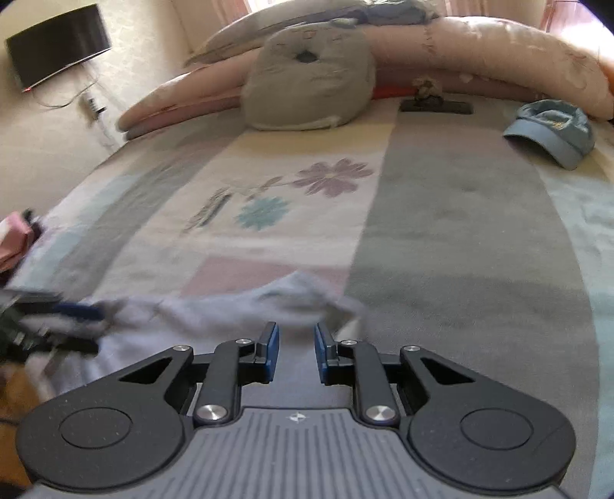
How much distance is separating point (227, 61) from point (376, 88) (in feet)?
1.688

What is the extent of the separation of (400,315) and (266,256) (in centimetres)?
15.2

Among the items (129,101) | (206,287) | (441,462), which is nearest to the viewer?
(441,462)

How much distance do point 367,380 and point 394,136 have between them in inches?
17.95

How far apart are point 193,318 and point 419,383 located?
21.4cm

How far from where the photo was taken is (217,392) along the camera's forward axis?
0.212 ft

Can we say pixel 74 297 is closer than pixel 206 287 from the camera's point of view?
No

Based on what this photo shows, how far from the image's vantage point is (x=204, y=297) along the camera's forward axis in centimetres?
27.1

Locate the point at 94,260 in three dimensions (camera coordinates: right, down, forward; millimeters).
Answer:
(-352, -7, 401)

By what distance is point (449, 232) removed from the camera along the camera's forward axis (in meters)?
0.258

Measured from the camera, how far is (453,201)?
28.6cm

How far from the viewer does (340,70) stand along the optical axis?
0.483 meters

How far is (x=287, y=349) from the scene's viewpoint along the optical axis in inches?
8.16

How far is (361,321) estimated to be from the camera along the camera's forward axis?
0.654ft

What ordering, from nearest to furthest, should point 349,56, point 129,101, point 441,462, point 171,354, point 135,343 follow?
point 441,462
point 171,354
point 135,343
point 349,56
point 129,101

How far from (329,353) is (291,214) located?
0.866ft

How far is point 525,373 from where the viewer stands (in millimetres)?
144

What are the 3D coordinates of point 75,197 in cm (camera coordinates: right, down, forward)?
(-79.7, -24.0, 76.9)

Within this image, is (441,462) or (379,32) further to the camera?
(379,32)

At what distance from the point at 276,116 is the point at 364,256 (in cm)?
43.0

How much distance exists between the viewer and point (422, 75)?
54.0 centimetres

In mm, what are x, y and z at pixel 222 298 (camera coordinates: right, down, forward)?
(-70, 31, 255)

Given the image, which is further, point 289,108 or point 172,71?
point 172,71
